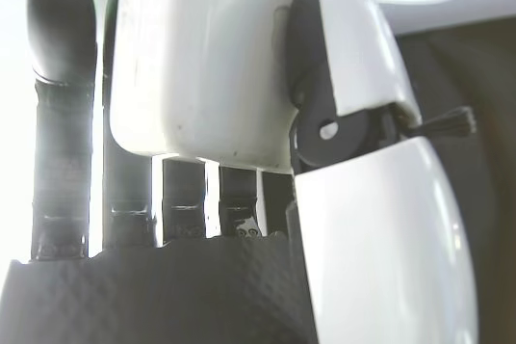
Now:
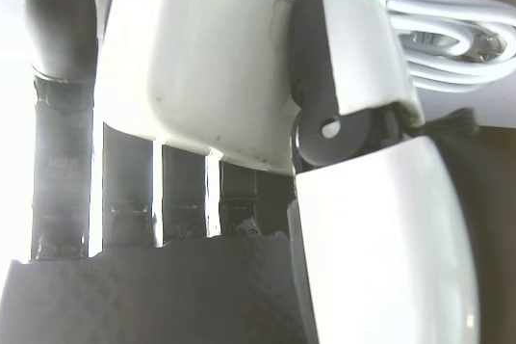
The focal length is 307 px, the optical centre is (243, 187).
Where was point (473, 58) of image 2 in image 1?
out of view
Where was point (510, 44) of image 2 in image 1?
out of view
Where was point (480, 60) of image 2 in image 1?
out of view
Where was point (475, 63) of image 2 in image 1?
out of view
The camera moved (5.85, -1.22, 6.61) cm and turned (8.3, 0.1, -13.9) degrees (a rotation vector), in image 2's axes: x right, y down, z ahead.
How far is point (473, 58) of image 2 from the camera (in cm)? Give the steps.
Match in image 1: out of view, so can't triangulate
Depth by eye ≈ 19.8 cm
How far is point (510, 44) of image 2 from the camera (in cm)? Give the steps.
Match in image 1: out of view, so can't triangulate
Depth by eye ≈ 18.3 cm
